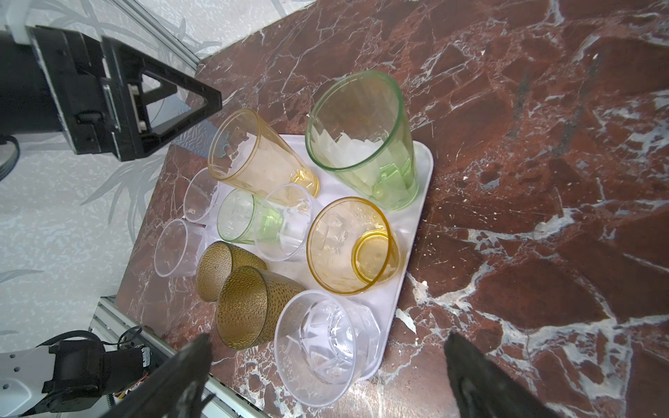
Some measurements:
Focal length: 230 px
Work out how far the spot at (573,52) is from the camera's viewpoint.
24.6cm.

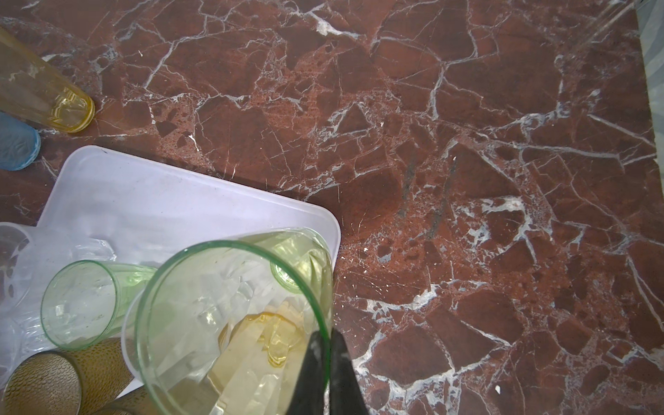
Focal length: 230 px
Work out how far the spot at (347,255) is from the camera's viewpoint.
28.9cm.

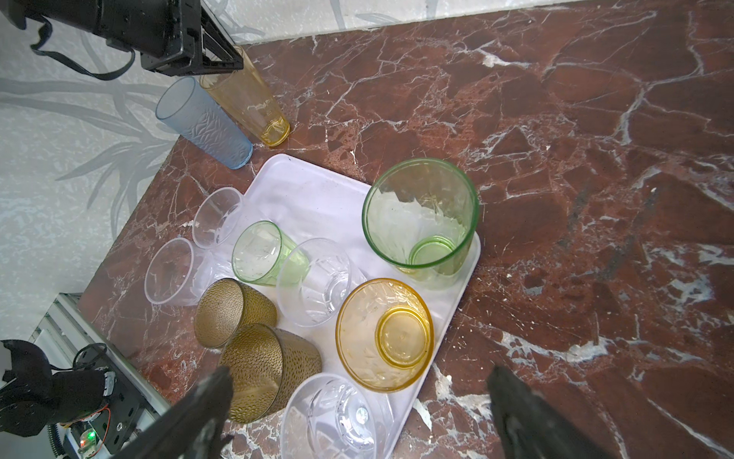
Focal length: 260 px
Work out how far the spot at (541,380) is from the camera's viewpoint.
23.9cm.

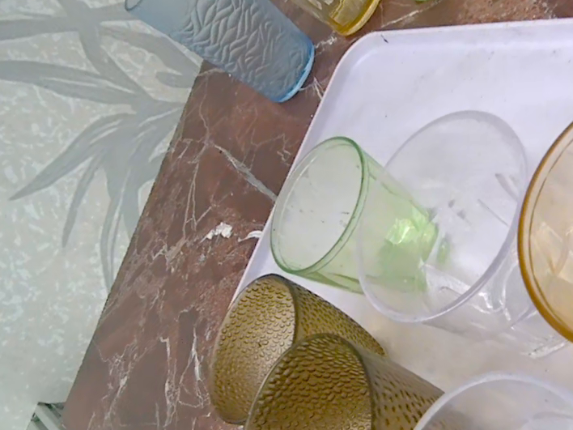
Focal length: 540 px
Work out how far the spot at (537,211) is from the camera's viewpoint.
17.0cm.

